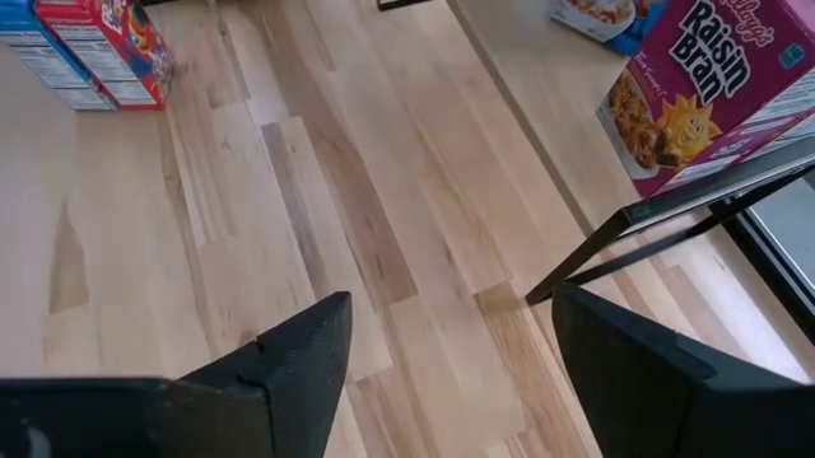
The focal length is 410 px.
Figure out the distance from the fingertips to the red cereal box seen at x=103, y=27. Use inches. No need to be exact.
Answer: About 16 in straight-line.
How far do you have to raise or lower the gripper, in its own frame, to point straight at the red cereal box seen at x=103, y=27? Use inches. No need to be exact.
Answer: Go 4 in up.
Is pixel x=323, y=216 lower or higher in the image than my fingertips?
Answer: Pixel x=323, y=216 is higher in the image.
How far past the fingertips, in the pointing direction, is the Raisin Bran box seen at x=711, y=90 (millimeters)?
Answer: 105 mm in the pointing direction.
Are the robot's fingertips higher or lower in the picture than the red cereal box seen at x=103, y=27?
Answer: The robot's fingertips are lower in the picture.
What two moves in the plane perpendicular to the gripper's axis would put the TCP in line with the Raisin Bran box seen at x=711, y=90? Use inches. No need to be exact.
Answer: Shift 5 in right and 2 in up.
